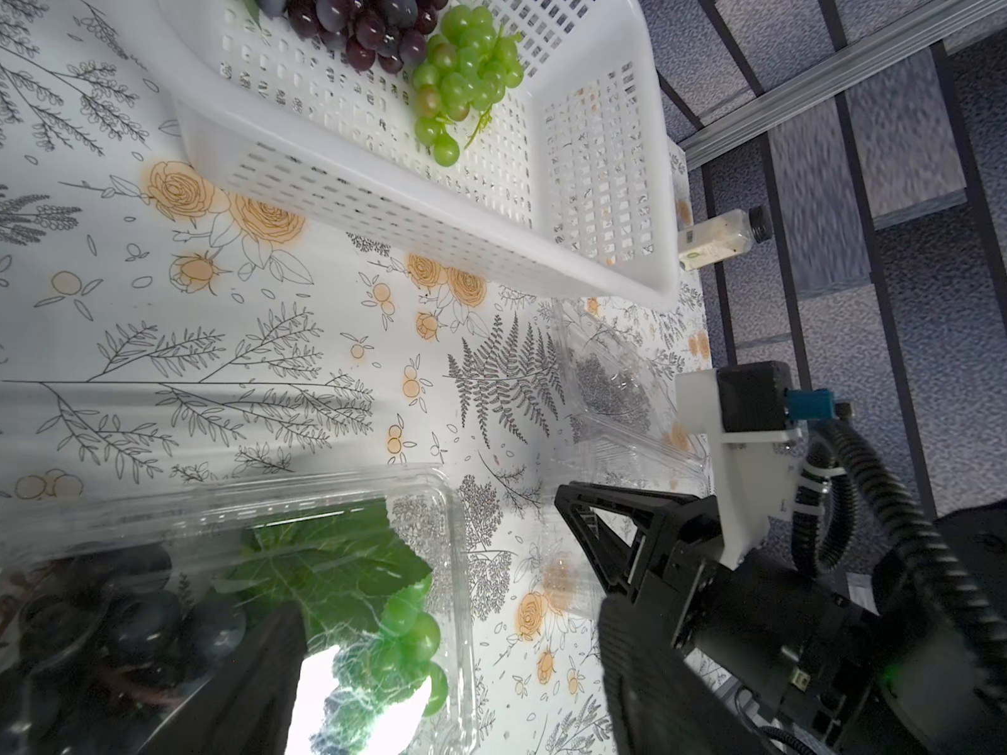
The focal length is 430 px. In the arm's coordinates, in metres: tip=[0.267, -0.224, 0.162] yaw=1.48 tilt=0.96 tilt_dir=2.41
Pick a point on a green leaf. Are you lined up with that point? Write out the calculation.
Green leaf: at (333, 563)
Going straight down, the gripper lands at: (284, 562)
Error right in the picture ≈ 0.017 m
Error up in the picture ≈ 0.000 m
Picture right, in the arm's axes = (cos(yaw), sin(yaw)) = (cos(1.48), sin(1.48)) = (0.091, 0.996)
Picture up, in the arm's axes = (-sin(yaw), cos(yaw)) = (-0.996, 0.091)
Move = error right × picture right + error up × picture up = 0.017 × (0.091, 0.996) + 0.000 × (-0.996, 0.091) = (0.002, 0.017) m
Target = tip + move = (0.267, -0.224) + (0.002, 0.017) = (0.269, -0.207) m
Distance to move = √(0.002² + 0.017²) = 0.017 m
Lined up (within 0.02 m)? 0.017 < 0.02, so yes
